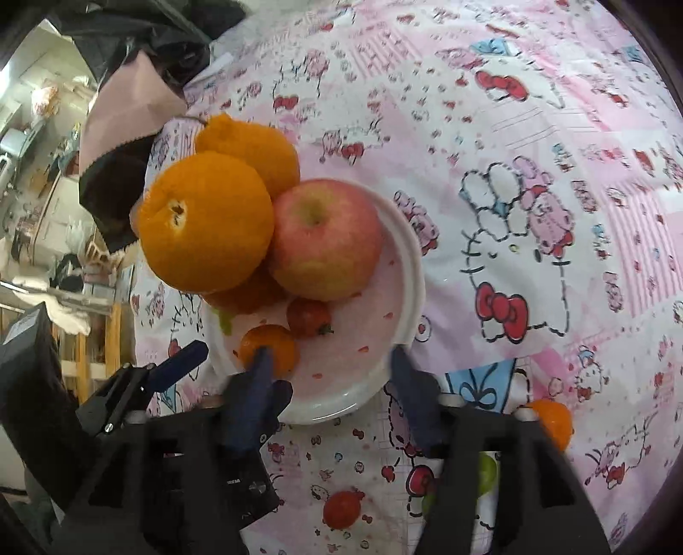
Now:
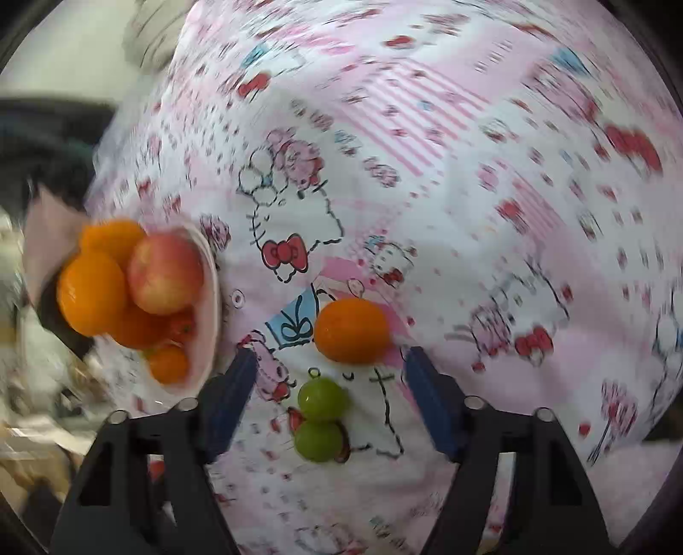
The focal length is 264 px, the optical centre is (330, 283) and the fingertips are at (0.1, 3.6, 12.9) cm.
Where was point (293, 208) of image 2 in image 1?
[526, 265]
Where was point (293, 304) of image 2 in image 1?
[485, 368]
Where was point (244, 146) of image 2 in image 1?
[478, 145]
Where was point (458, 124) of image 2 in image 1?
[665, 290]
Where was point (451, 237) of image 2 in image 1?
[629, 382]
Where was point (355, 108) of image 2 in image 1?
[618, 212]
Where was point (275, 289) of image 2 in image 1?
[475, 343]
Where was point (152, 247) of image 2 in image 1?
[337, 197]
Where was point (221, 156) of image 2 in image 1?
[438, 134]
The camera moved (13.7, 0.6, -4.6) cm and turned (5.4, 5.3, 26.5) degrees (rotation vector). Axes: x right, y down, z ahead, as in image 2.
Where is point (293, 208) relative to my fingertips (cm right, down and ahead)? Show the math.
Match in image 1: (526, 265)
Lens distortion: too large to triangulate
Depth: about 20.4 cm
Right of the camera: about -3.0 cm
Down from the camera: about -6.1 cm
From the fingertips = (right, down, depth) - fingertips = (-3.0, -6.1, 20.4) - (0.1, 3.6, 12.9) = (-3.1, -9.7, 7.5) cm
If I closed now, would that point be between the fingertips? no
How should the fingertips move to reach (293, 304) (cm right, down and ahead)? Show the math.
Match in image 1: (485, 368)
Lens distortion: too large to triangulate
Depth: about 19.7 cm
Right of the camera = (x - centre x) * depth / focal length = (293 - 330) * 19.7 / 264 = -2.8 cm
Down from the camera = (y - centre y) * depth / focal length = (304 - 283) * 19.7 / 264 = 1.6 cm
From the fingertips = (right, down, depth) - fingertips = (-2.8, 1.6, 19.7) - (0.1, 3.6, 12.9) = (-2.9, -2.0, 6.8) cm
If I closed now, would that point be between the fingertips? no
